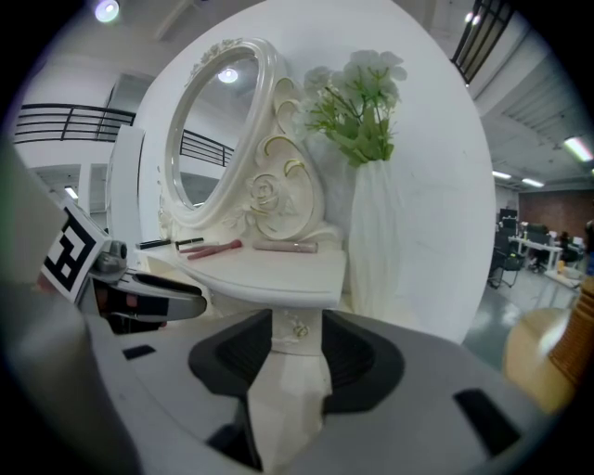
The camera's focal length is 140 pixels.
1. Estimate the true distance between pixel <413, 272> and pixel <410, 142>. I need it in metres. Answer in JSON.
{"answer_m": 0.216}
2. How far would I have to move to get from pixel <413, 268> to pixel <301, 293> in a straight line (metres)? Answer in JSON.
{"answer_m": 0.210}
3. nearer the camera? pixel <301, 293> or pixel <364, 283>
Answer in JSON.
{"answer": "pixel <301, 293>"}
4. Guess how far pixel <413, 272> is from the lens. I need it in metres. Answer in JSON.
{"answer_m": 0.191}
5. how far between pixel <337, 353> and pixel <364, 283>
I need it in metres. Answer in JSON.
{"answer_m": 0.111}
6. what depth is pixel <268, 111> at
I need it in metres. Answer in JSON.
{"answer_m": 0.197}
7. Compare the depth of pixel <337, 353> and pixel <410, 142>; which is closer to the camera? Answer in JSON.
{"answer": "pixel <337, 353>"}
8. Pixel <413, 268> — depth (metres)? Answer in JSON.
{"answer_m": 0.191}
